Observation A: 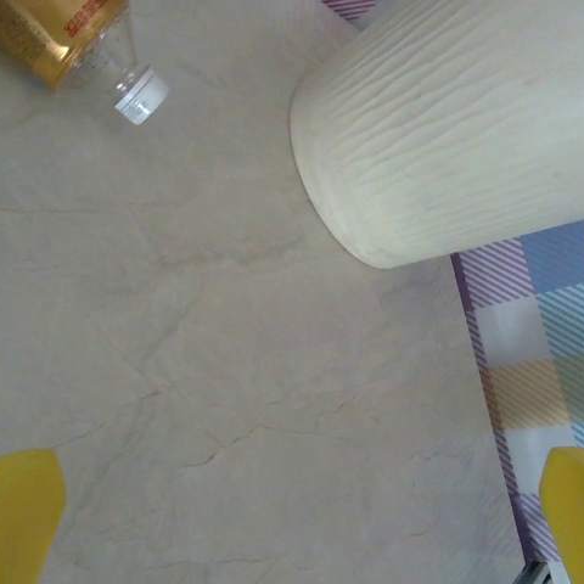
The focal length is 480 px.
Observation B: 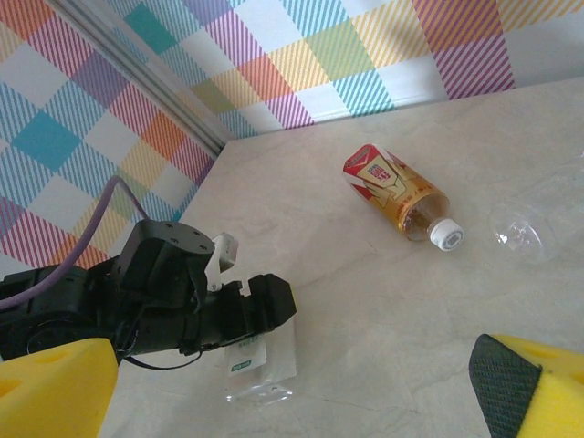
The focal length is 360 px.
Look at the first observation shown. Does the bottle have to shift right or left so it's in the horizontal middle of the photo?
right
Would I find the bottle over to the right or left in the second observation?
right
